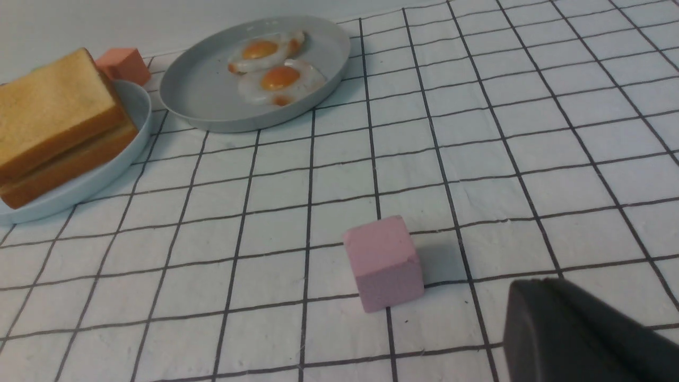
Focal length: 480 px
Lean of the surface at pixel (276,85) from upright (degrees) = 78
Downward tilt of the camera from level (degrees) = 43
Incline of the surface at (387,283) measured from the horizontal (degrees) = 89
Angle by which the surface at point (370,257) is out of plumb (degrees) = 89
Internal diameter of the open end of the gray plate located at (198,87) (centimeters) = 17.2
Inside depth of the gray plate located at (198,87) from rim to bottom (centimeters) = 1.5
